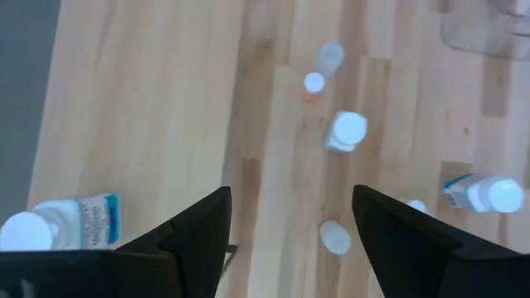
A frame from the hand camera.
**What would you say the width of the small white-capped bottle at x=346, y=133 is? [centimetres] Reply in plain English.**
The breadth of the small white-capped bottle at x=346, y=133 is about 4.1 centimeters.

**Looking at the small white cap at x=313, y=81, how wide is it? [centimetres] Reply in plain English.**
To fit around the small white cap at x=313, y=81, the fingers should spread 2.7 centimeters.

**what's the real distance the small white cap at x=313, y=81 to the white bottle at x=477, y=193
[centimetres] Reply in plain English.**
From the small white cap at x=313, y=81 to the white bottle at x=477, y=193 it is 24.7 centimeters.

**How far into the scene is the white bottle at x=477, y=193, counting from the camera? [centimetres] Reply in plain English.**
From the viewpoint of this photo, the white bottle at x=477, y=193 is 32.9 centimeters away.

